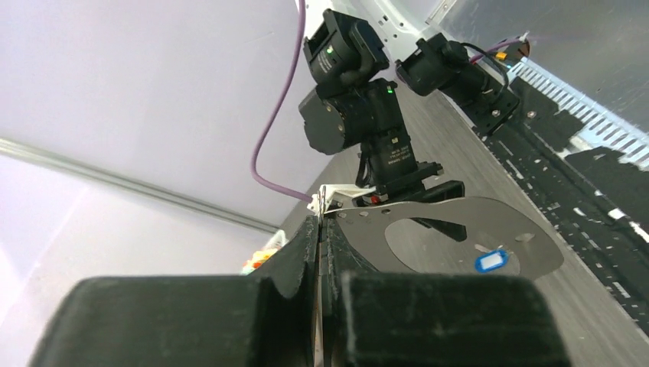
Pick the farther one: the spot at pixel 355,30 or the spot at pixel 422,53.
the spot at pixel 422,53

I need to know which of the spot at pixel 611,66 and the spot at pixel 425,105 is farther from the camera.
I think the spot at pixel 425,105.

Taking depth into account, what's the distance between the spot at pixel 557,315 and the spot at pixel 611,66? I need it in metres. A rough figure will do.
Best guess: 0.31 metres.

